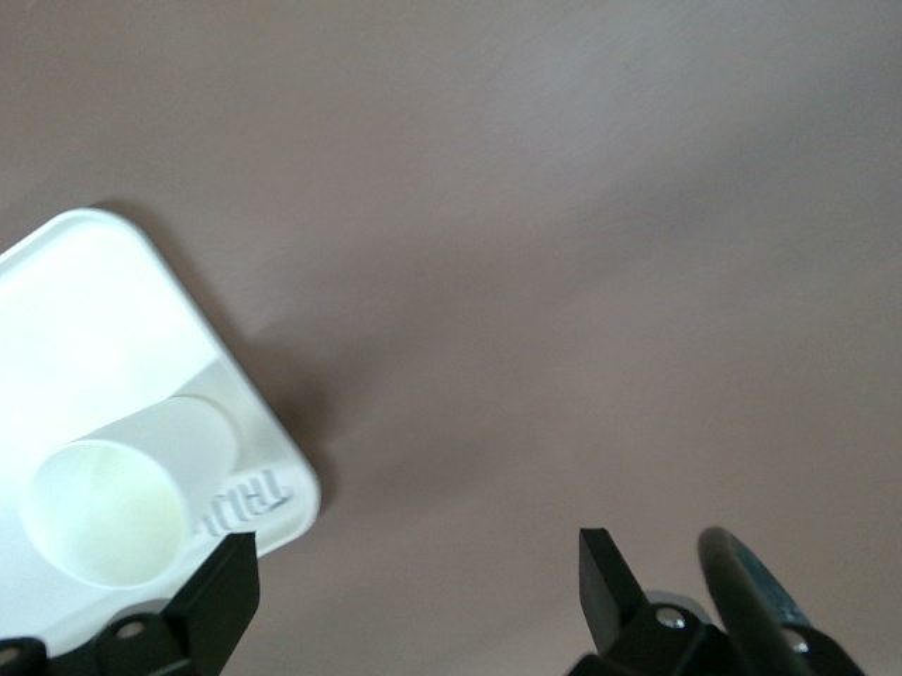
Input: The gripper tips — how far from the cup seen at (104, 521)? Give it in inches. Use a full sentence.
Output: The distance separating the cup seen at (104, 521) from the fingertips is 7.3 in.
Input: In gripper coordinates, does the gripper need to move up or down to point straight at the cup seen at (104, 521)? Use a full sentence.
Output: In the gripper frame, pointing straight at the cup seen at (104, 521) requires the gripper to move down.
